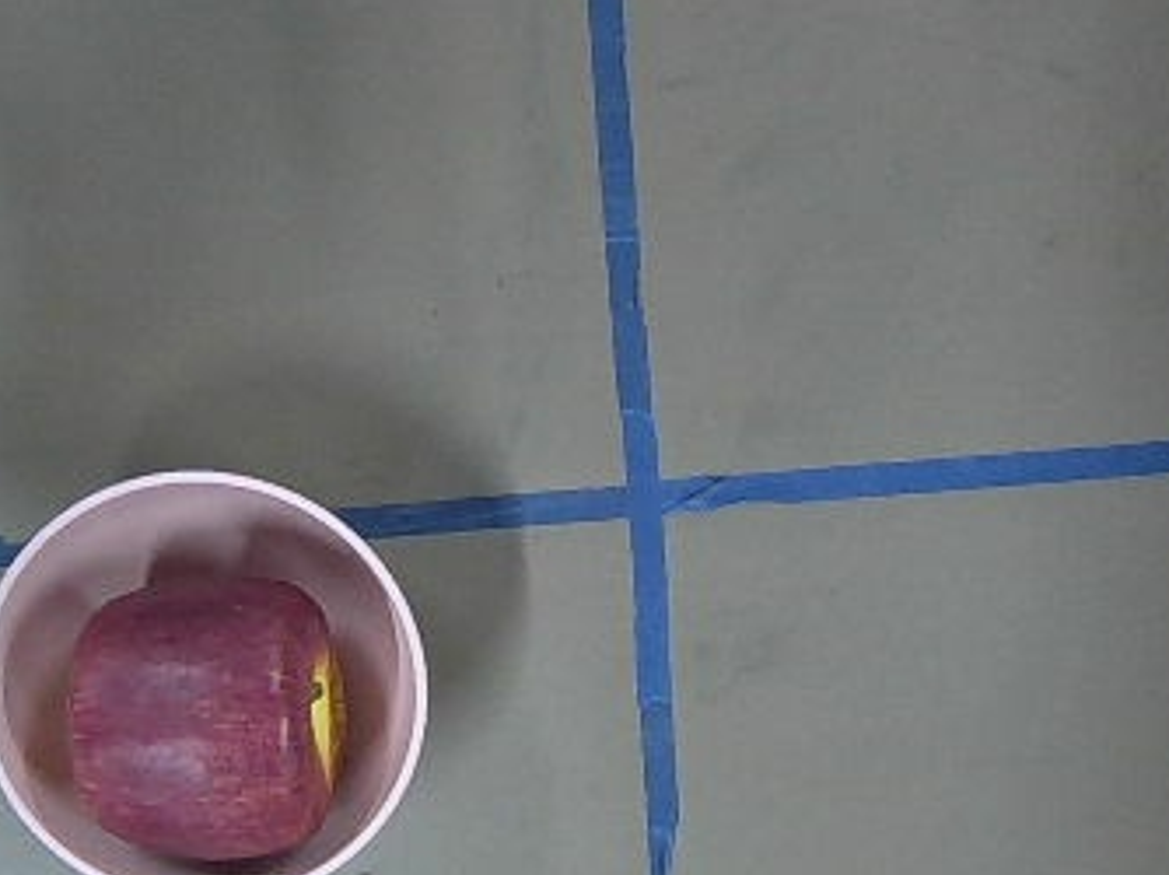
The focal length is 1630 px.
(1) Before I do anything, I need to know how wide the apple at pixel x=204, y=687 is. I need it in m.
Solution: 0.070 metres.
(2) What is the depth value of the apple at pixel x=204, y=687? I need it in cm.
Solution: 41.8 centimetres.
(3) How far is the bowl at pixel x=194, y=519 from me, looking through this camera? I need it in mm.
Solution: 460 millimetres.
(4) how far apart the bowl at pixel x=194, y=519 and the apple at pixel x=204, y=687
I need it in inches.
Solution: 2.4 inches.
